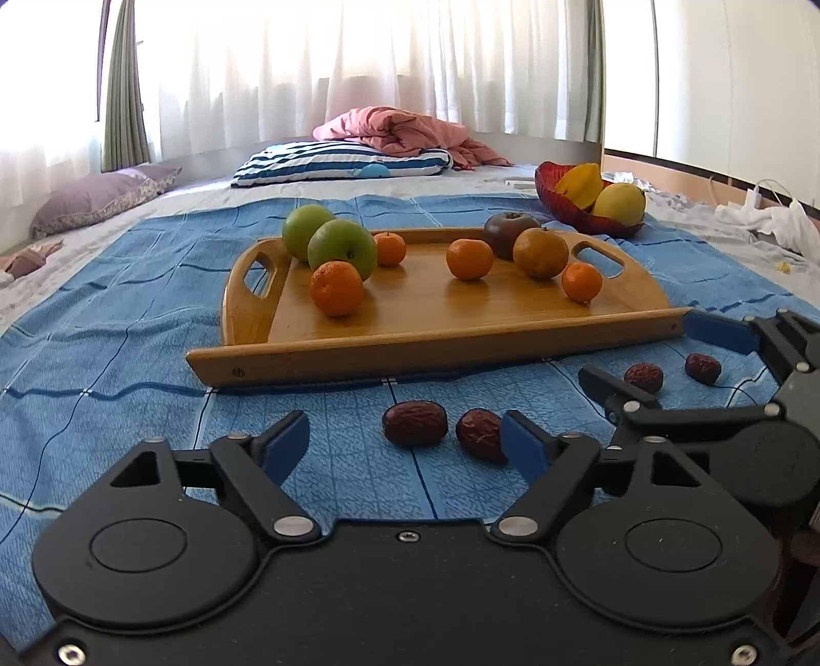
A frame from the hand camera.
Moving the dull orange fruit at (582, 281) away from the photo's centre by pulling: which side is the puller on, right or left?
right

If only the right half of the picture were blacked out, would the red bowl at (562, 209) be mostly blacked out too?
yes

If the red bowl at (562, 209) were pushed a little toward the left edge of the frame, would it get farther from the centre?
no

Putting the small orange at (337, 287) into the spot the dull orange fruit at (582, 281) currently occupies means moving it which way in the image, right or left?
right

